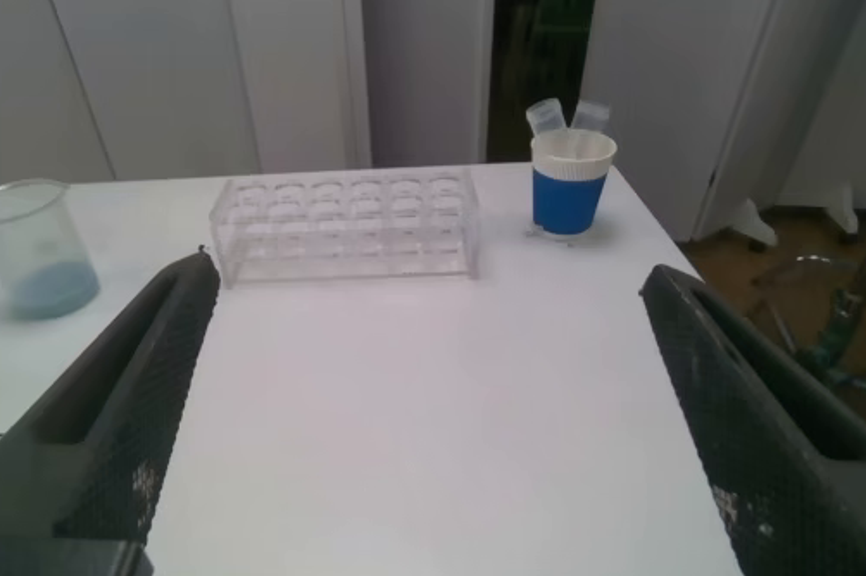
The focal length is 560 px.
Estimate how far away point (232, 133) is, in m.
1.418
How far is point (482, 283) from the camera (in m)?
0.510
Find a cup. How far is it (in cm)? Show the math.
Position in the image: (18, 218)
Edges: (6, 185), (70, 311)
Size in the image = √((70 − 6)² + (311 − 185)²) = 141 px
True size ≈ 12.3 cm
Depth = focal length × true size ÷ size in the image = 560 × 12.3 ÷ 141 = 48.9 cm
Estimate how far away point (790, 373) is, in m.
0.090
